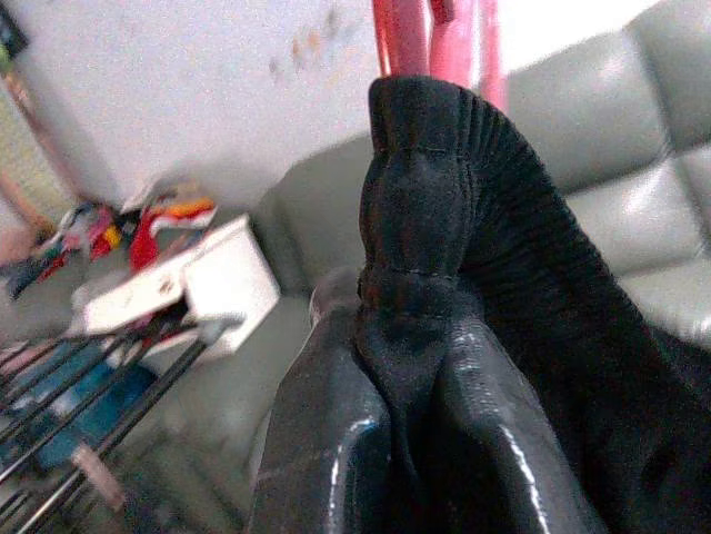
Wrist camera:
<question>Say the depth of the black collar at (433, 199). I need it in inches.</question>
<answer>2.5</answer>
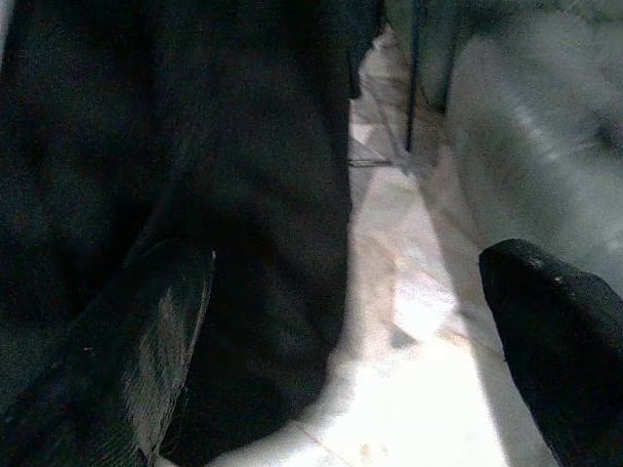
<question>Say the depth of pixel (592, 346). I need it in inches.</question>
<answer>2.5</answer>
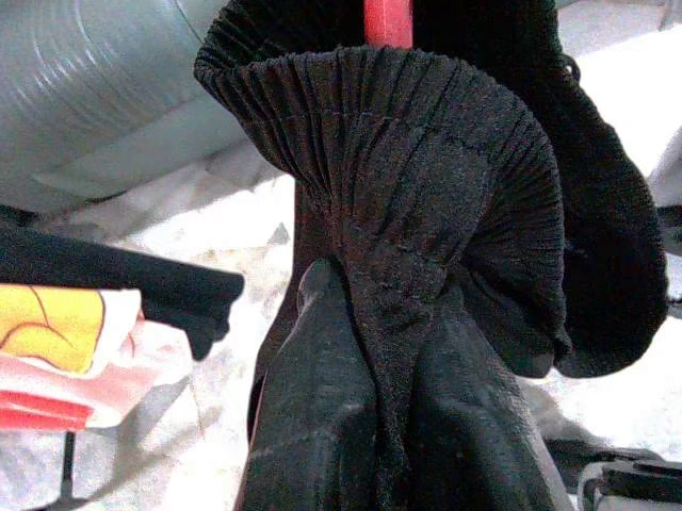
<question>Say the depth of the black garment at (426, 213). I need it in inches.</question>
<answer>2.5</answer>
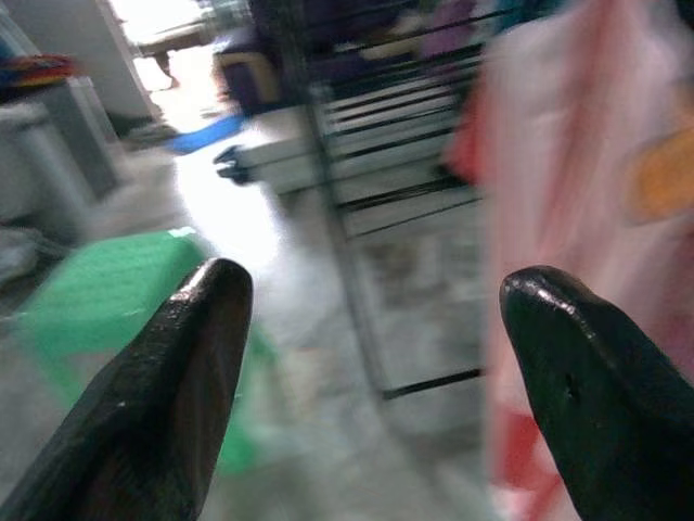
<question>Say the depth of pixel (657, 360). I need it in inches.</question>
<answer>2.5</answer>
